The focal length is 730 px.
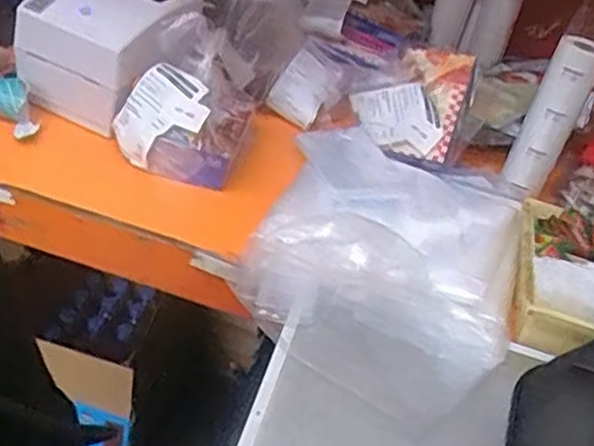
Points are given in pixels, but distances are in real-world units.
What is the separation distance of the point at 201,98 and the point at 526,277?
0.474 metres

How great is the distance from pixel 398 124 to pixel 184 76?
0.320m

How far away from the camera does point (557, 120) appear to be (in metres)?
1.016

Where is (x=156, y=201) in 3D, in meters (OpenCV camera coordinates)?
(-0.190, -0.029, 0.982)

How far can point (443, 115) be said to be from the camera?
1.063 m

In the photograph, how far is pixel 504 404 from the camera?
0.736m

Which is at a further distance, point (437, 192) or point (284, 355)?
point (437, 192)

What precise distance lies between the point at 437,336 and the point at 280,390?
0.194 meters

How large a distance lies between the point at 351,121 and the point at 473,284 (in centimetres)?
42.8

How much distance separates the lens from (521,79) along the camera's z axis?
1.203 m

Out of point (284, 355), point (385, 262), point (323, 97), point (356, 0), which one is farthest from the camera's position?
point (356, 0)

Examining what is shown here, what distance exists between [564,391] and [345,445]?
244 millimetres

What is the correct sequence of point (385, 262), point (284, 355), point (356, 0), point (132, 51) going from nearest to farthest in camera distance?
1. point (284, 355)
2. point (385, 262)
3. point (132, 51)
4. point (356, 0)

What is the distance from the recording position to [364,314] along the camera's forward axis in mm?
793

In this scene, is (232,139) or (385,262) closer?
(385,262)

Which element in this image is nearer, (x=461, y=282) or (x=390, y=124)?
(x=461, y=282)

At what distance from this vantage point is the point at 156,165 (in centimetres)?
96.4

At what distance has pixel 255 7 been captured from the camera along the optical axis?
105.8cm

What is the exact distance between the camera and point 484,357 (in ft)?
2.553

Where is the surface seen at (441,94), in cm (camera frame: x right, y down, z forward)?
(21.1, -18.8, 105.7)

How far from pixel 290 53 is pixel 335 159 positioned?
0.201 m

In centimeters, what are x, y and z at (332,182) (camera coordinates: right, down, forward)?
(4.6, -5.3, 94.7)

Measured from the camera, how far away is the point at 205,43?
0.970 m
